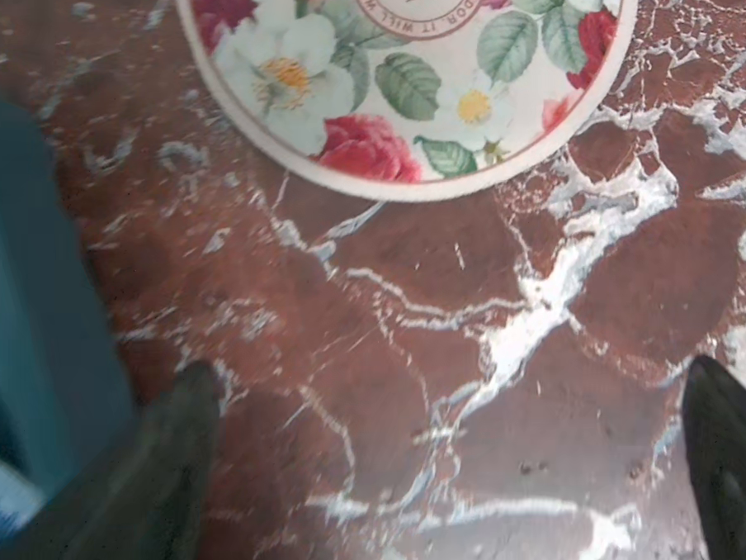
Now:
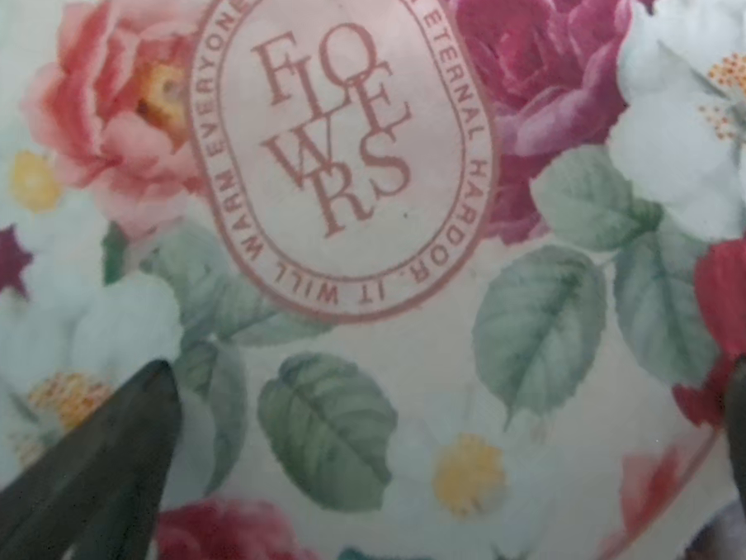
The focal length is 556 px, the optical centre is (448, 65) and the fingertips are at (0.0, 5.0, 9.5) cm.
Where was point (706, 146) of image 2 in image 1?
out of view
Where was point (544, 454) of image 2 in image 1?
[508, 99]
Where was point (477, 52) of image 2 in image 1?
out of view
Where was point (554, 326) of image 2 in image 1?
[513, 45]
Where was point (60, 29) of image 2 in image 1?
out of view
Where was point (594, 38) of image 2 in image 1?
out of view
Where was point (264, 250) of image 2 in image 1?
[376, 6]
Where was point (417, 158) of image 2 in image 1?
out of view
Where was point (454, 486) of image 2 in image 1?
[467, 111]
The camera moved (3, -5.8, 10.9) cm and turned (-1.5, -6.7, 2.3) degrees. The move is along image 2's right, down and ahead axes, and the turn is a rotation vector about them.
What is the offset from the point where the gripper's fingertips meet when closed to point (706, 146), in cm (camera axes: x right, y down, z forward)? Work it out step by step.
Same point in image 1: out of view, so can't triangulate
Depth by eye ≈ 10.5 cm
Right of the camera = (x − centre x) × depth ÷ focal length = (706 − 448) × 10.5 ÷ 556 = 4.9 cm
Down from the camera = (y − centre y) × depth ÷ focal length = (146 − 65) × 10.5 ÷ 556 = 1.5 cm
Offset = (right, down, depth) − fingertips = (4.9, 1.5, 10.5) − (0.0, 5.0, 9.5) = (4.9, -3.5, 1.0) cm
Between the fingers? no
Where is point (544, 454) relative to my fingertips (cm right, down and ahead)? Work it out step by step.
Same point in image 1: (508, 99)
Lens distortion: small
Corrected for the turn = (508, 99) rotated by (1.5, 6.7, -2.3) degrees = (576, 81)
Parallax in y = 81 − 454 = -373 px
Pixels from centre = 81 − 65 = 16 px
Depth = (focal length × move down − pixels from centre × move ahead) ÷ parallax = (556 × (-5.8) − 16 × 10.9) ÷ (-373) = (-3224.8 − 174.4) ÷ (-373) = -3399.2 ÷ (-373) = 9.1 cm
Right of the camera ≈ 1.6 cm
Down from the camera ≈ 6.0 cm
Offset = (right, down, depth) − fingertips = (1.6, 6.0, 9.1) − (0.0, 5.0, 9.5) = (1.6, 1.0, -0.4) cm
Between the fingers? yes
